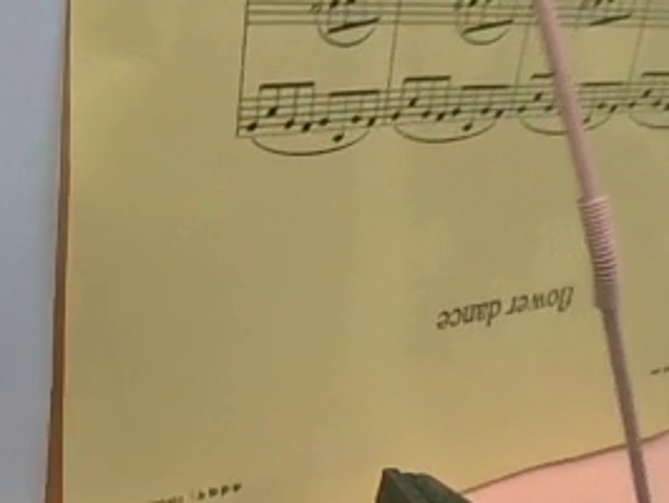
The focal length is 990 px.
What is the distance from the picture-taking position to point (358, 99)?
0.18 metres

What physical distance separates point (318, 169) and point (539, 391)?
0.305 feet

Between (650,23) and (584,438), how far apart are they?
0.329 ft

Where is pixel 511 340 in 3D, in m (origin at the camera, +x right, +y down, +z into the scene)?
(0.039, 0.020, 0.229)

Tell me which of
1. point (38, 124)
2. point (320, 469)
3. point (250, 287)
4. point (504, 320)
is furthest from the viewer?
point (504, 320)

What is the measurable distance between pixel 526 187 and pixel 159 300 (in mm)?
87

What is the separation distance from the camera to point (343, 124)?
180 millimetres

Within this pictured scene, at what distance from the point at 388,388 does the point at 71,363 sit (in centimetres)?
7.5

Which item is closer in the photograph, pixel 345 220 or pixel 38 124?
pixel 38 124

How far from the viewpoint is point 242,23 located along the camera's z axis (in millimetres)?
161

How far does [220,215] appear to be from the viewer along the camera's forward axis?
0.552 ft

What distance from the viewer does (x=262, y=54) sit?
0.17m

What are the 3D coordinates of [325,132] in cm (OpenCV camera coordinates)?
(-0.2, -2.0, 17.8)

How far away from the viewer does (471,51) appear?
19.4cm

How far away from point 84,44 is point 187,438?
7.2cm

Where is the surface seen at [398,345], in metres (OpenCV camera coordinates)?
(0.013, 0.020, 0.206)

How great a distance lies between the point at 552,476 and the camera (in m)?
0.25

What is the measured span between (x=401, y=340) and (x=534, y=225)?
0.130 feet

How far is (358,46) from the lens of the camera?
0.18 m

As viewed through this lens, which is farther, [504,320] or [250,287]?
[504,320]

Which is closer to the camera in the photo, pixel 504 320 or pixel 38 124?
pixel 38 124

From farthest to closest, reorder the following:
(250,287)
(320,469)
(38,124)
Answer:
(320,469), (250,287), (38,124)

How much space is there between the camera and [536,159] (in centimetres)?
21.4
